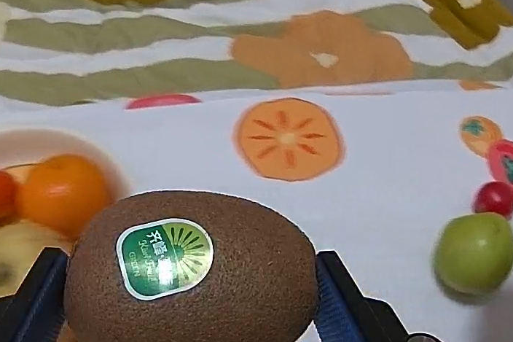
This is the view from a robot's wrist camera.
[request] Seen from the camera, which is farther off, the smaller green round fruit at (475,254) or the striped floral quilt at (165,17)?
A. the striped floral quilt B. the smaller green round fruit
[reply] A. the striped floral quilt
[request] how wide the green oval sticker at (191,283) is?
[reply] 0.021 m
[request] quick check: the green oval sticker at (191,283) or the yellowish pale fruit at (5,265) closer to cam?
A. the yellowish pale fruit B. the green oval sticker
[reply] B. the green oval sticker
